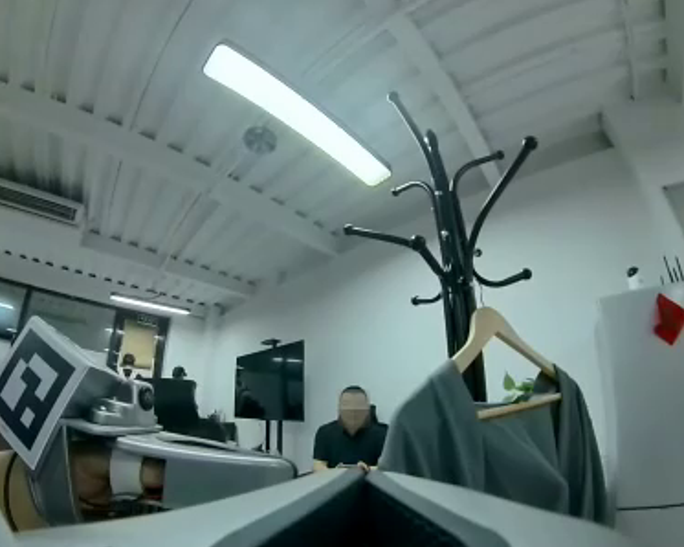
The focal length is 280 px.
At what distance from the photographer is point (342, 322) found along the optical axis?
8.281ft

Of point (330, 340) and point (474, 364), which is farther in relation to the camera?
point (330, 340)

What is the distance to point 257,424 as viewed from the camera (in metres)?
2.826

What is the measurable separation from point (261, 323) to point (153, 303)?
165.9 cm

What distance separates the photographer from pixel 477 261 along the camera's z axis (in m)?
1.820

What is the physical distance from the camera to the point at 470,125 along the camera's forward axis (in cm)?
153.2

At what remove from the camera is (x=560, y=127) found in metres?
1.553

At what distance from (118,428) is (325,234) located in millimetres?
2762

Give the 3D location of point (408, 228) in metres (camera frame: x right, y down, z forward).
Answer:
(0.565, -0.399, 2.385)

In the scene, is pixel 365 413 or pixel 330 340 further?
pixel 330 340

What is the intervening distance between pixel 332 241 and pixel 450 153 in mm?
1419

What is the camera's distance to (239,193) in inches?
87.38

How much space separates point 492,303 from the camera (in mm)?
1638

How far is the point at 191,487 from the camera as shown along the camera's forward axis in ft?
0.345

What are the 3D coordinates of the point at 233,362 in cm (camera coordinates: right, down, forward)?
(-162.1, 126.0, 379.7)

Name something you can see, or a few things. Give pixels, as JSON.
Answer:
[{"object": "garment", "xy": [496, 437]}]

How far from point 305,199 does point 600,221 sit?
2.216m

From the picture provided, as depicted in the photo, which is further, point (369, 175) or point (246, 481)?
point (369, 175)
